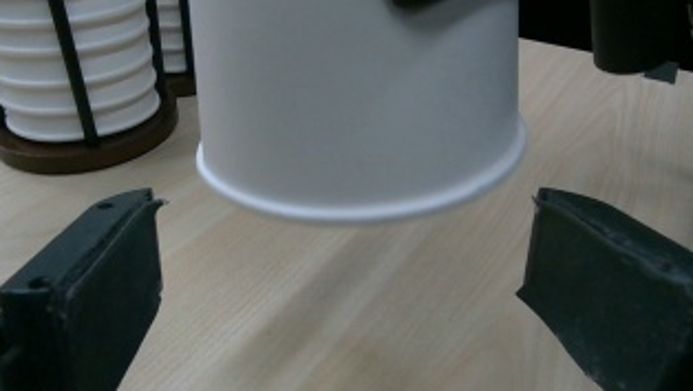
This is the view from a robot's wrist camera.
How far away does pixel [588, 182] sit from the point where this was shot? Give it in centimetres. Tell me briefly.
Approximately 26.7 cm.
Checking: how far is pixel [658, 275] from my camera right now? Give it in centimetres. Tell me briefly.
7.0 cm from the camera.
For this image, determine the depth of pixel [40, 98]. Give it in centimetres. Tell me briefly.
Maybe 22.7 cm.
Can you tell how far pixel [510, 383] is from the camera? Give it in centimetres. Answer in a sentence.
The camera is 16.5 cm from pixel [510, 383].
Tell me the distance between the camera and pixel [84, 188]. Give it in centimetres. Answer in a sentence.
It's 23.4 cm away.
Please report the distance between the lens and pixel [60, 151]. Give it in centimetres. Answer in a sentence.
It's roughly 23.7 cm from the lens.
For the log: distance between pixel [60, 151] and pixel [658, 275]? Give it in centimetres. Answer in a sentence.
The distance is about 25.8 cm.
